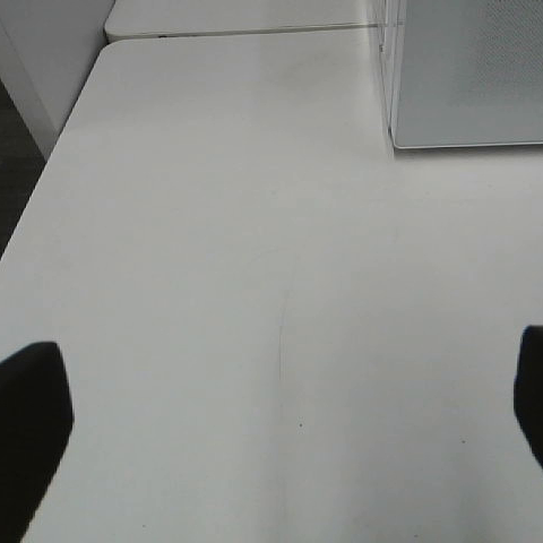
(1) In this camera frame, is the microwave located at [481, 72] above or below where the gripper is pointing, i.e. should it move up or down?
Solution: up
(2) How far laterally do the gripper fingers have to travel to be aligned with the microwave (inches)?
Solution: right by 6.3 inches
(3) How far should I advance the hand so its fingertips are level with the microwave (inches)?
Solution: ~14.9 inches
